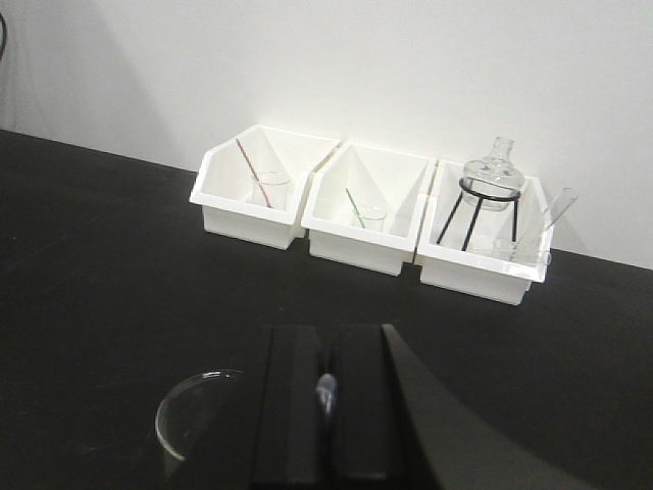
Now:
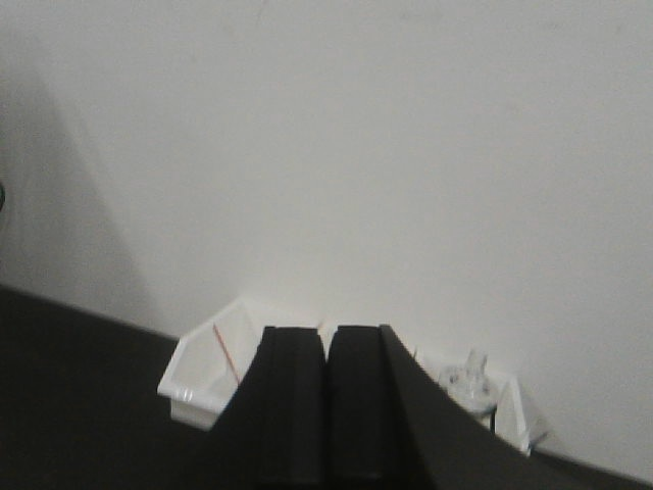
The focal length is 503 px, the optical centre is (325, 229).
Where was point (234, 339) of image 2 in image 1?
[257, 160]
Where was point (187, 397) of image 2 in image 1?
[218, 204]
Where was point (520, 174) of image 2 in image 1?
out of view
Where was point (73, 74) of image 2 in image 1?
out of view
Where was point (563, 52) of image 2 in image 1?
out of view
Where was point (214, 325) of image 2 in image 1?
[237, 139]
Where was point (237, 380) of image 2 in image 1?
[264, 194]
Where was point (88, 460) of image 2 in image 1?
[132, 258]
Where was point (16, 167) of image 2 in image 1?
[13, 2]
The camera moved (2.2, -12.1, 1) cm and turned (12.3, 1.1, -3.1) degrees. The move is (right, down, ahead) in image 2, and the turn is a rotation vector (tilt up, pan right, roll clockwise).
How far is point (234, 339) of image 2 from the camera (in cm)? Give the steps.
Match in image 1: (257, 160)
Lens distortion: small
Corrected for the turn = (257, 160) rotated by (-12.3, -1.1, 3.1) degrees = (249, 265)
Shift in y = 265 - 339 = -74 px
Pixels from centre = 265 - 229 = 36 px
Depth = (focal length * move down - pixels from centre * move ahead) / shift = (503 * (-12.1) - 36 * 1) / (-74) = (-6086.3 - 36) / (-74) = -6122.3 / (-74) = 82.7 cm
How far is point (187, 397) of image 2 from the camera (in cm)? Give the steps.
Match in image 1: (218, 204)
Lens distortion: small
Corrected for the turn = (218, 204) rotated by (-12.3, -1.1, 3.1) degrees = (205, 307)
Shift in y = 307 - 397 = -90 px
Pixels from centre = 307 - 229 = 78 px
Depth = (focal length * move down - pixels from centre * move ahead) / shift = (503 * (-12.1) - 78 * 1) / (-90) = (-6086.3 - 78) / (-90) = -6164.3 / (-90) = 68.5 cm
